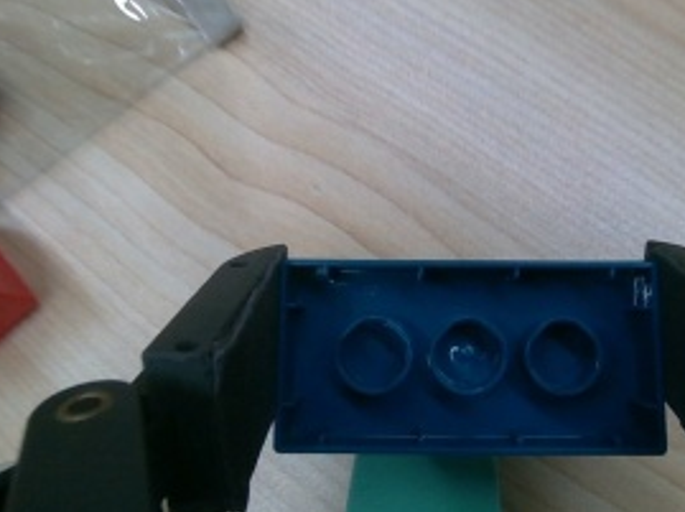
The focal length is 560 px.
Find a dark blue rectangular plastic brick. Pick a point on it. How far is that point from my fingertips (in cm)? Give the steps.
Where the fingertips would meet: pixel (460, 272), depth ~ 11.2 cm
Dark blue rectangular plastic brick: pixel (451, 357), depth ~ 7.9 cm
Ahead = object depth - fingertip depth = 7.9 - 11.2 = -3.3 cm
Right of the fingertips ~ -0.4 cm
Down from the fingertips ~ 1.0 cm
Distance = sqrt(ahead**2 + right**2 + down**2) = sqrt((-3.3)**2 + (-0.4)**2 + 1.0**2) = 3.5 cm
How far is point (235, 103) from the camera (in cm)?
15.7
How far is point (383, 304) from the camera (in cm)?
8.0
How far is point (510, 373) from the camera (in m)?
0.08
